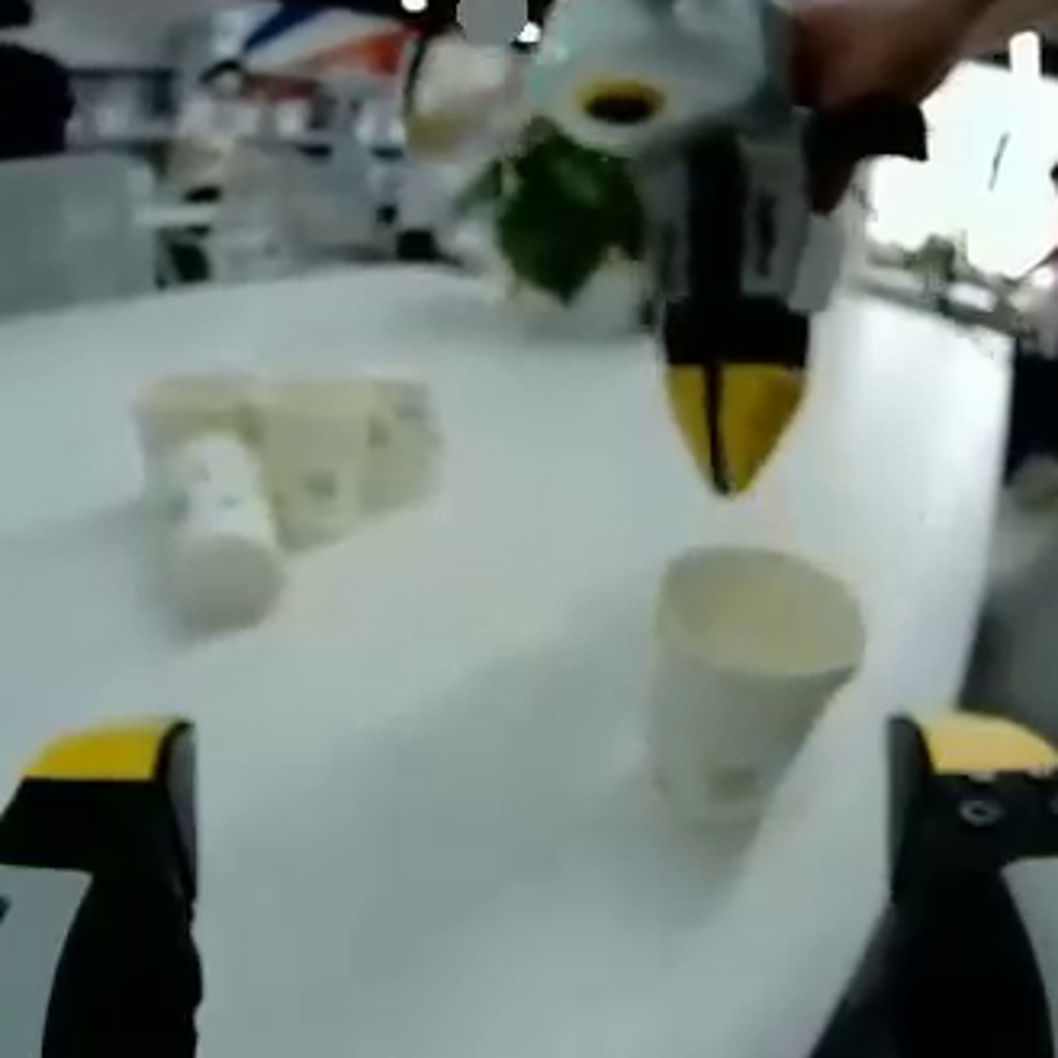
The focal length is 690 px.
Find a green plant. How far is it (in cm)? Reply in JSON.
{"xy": [564, 197], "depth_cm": 80.8}
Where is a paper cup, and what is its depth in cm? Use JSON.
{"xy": [757, 631], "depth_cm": 20.4}
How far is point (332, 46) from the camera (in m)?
4.66
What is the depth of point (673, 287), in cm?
24.4
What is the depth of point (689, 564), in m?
0.22
